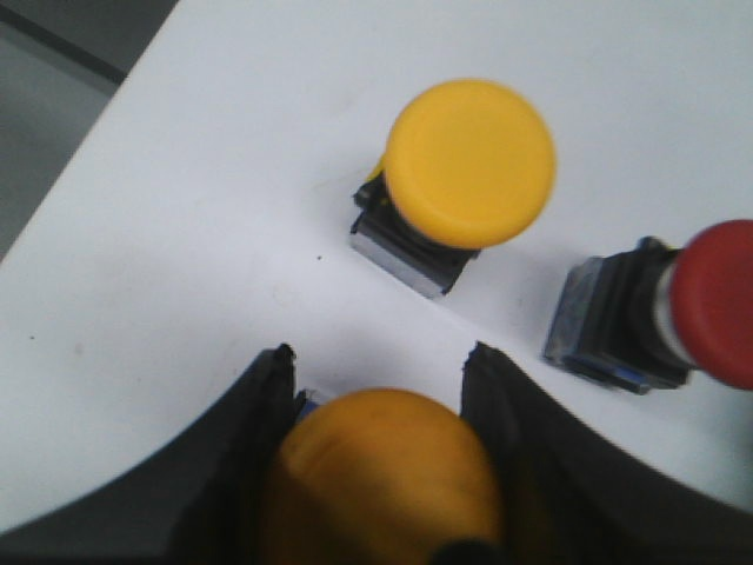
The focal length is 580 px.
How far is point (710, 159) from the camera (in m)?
0.220
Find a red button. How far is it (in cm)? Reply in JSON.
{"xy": [712, 281], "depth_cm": 12.8}
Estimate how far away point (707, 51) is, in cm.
22.9
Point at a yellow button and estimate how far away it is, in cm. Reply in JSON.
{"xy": [468, 155], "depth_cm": 12.8}
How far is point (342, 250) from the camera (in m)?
0.198
